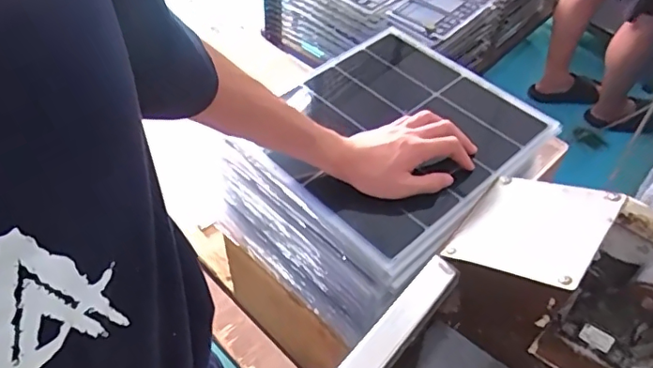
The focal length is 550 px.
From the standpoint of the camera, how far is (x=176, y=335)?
0.39 m

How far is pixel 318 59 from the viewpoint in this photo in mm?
2105

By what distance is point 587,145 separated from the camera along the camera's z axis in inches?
85.29

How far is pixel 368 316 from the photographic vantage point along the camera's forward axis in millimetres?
603

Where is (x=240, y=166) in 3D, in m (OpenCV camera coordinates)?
(-0.106, -0.021, 0.678)

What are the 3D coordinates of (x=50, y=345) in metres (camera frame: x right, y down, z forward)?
(-0.125, 0.073, 0.249)

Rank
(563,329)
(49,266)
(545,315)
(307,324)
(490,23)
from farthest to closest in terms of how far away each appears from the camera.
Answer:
(490,23)
(307,324)
(563,329)
(545,315)
(49,266)

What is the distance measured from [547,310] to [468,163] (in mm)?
205

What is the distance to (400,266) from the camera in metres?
0.57

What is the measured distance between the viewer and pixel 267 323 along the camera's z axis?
859mm

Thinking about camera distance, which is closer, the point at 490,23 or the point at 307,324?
the point at 307,324

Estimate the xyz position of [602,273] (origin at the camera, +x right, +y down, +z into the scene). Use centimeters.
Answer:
(30.2, 9.8, 60.0)

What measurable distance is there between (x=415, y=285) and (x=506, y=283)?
0.09 metres

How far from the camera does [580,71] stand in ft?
7.56

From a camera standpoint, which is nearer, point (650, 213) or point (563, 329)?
point (650, 213)

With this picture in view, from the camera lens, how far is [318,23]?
2.04 m

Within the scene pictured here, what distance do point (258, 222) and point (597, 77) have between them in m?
1.96

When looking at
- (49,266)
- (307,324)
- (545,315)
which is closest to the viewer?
(49,266)

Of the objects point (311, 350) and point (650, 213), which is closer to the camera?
point (650, 213)

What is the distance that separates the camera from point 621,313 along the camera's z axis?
53.8 cm

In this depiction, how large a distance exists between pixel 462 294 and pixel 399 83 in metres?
0.34

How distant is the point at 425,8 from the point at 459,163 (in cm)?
135.6

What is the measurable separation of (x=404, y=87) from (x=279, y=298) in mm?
343
